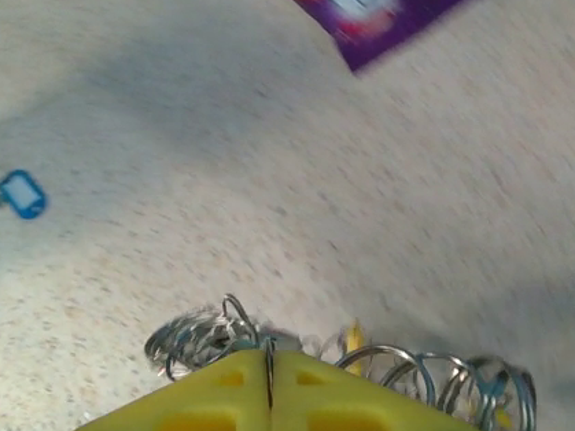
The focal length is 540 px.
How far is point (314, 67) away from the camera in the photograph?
0.364 meters

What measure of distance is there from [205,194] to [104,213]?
7.0cm

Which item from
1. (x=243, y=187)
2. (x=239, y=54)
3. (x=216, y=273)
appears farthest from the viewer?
(x=239, y=54)

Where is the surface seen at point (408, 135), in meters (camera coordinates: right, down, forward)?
(0.073, -0.049, 0.327)

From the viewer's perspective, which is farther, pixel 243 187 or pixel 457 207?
pixel 243 187

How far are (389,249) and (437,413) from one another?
0.232 metres

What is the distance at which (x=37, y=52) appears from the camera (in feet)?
1.427

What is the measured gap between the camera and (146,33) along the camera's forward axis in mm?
415

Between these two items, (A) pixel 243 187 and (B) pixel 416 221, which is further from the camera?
(A) pixel 243 187

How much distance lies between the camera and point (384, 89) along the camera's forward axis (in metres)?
0.344

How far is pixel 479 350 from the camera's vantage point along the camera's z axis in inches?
10.60

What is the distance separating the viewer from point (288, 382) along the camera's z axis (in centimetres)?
7.9

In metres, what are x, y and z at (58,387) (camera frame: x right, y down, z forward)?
(-0.131, 0.098, 0.307)

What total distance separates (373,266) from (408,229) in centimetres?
2.9

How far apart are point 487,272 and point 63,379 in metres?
0.242

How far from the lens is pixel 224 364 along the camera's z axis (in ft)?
0.279

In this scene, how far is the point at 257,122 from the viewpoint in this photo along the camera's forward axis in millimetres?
355

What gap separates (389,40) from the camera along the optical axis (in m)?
0.350

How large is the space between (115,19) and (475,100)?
0.292 metres

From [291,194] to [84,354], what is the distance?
0.503ft

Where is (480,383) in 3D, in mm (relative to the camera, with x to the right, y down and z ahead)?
(89, 77, 257)

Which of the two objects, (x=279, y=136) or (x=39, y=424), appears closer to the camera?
(x=39, y=424)

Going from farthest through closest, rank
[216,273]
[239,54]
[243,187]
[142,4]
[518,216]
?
1. [142,4]
2. [239,54]
3. [243,187]
4. [216,273]
5. [518,216]
